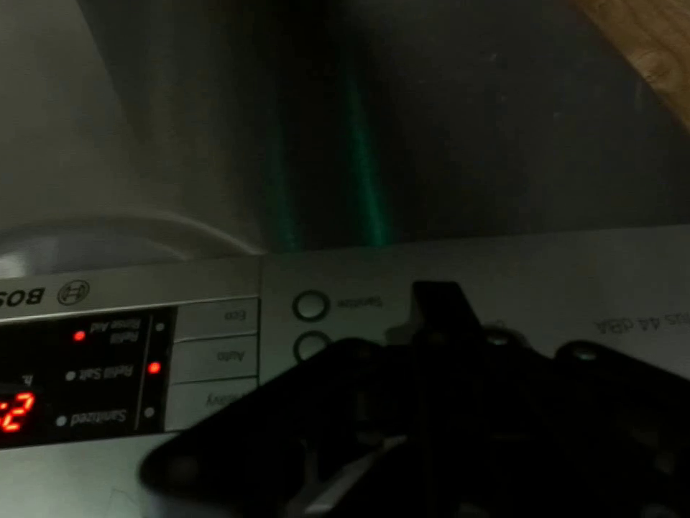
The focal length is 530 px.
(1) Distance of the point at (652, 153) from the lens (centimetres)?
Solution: The camera is 25.8 centimetres from the point at (652, 153).
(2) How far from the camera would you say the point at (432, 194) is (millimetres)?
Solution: I'd estimate 248 millimetres.
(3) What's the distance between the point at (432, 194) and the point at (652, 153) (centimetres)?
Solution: That's roughly 11.0 centimetres.
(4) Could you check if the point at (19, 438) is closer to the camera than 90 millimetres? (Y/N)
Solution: N.
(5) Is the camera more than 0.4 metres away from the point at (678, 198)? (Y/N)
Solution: N.
